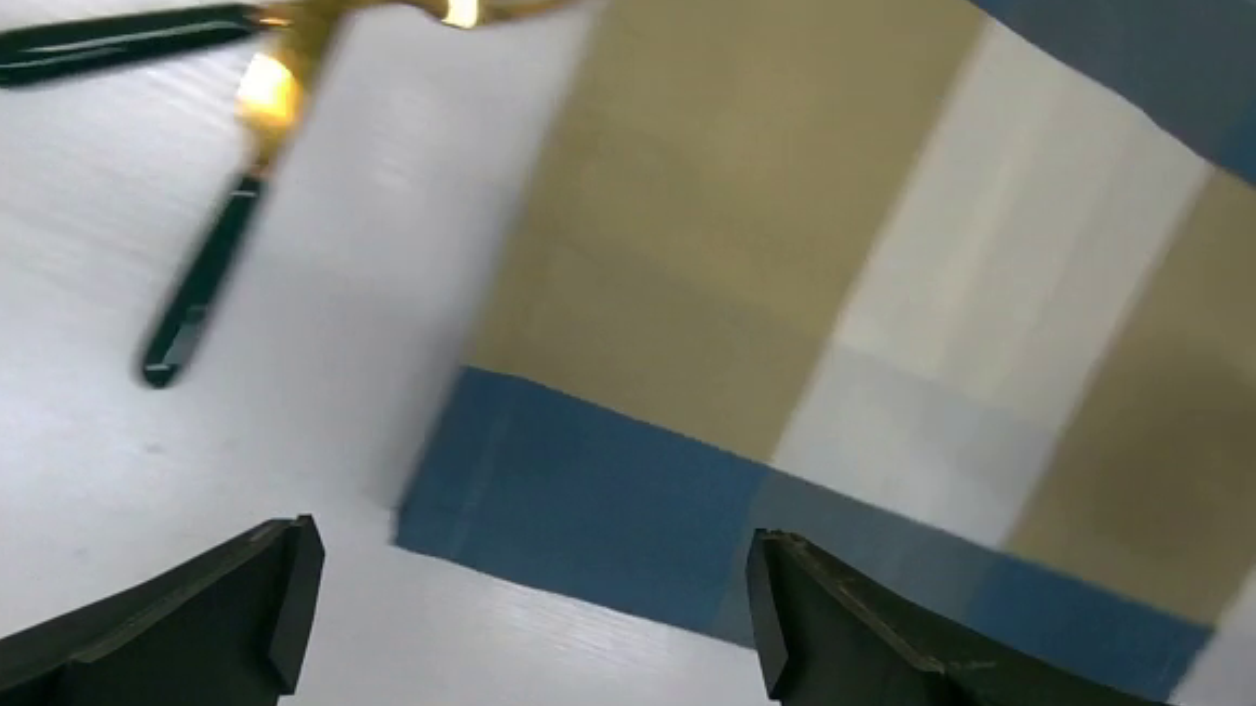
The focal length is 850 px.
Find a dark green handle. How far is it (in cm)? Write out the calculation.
Pixel: (176, 338)
Endpoints: (151, 386), (256, 176)
Apparent size = √((256 − 151)² + (386 − 176)²) = 235 px
True size ≈ 8.2 cm
Depth = focal length × true size ÷ apparent size = 850 × 8.2 ÷ 235 = 29.7 cm
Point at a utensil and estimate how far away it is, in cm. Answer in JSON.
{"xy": [282, 74], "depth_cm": 27.3}
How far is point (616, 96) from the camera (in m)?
0.30
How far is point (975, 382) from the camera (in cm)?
37.8
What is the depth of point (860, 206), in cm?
33.6
